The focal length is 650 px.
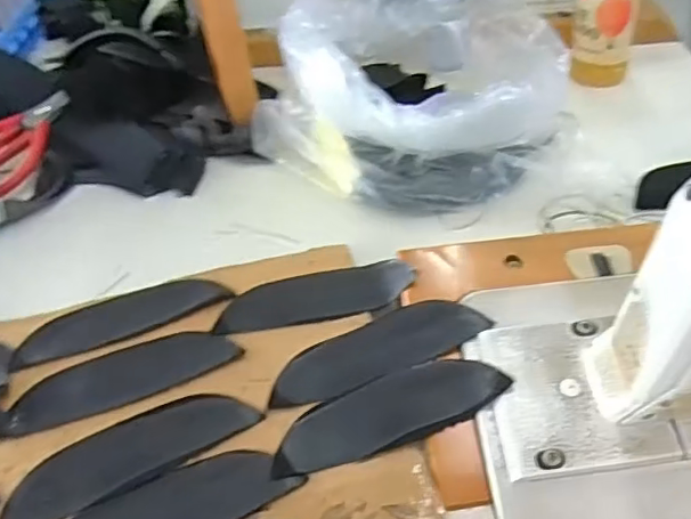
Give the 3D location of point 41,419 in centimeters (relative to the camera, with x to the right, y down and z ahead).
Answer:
(-18.4, 9.9, 41.8)

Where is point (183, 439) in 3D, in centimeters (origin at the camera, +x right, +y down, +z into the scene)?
(-9.6, 10.8, 39.5)

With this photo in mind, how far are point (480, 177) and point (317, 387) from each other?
231mm

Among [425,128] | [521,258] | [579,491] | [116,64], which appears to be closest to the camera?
[579,491]

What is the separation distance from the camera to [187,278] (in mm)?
503

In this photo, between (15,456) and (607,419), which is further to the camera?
(15,456)

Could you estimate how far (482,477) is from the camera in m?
0.355

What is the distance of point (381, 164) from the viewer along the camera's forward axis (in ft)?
1.830

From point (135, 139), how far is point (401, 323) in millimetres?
333

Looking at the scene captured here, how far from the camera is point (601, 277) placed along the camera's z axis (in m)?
0.435

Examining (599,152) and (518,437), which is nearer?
(518,437)

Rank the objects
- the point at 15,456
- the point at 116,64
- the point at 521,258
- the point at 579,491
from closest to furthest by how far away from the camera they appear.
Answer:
the point at 579,491 → the point at 15,456 → the point at 521,258 → the point at 116,64

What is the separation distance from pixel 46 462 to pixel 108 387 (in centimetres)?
5.8

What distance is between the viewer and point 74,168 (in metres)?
0.627

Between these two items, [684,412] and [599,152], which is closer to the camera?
[684,412]

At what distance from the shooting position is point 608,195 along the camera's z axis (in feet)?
1.762

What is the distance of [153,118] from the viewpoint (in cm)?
65.6

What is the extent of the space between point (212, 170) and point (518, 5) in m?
0.322

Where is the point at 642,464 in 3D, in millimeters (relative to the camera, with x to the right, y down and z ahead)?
(168, 116, 340)

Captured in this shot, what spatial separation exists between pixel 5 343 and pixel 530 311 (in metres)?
0.353

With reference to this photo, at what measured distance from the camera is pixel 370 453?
37.5cm

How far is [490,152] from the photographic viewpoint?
1.770 ft

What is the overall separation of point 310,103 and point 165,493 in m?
0.337
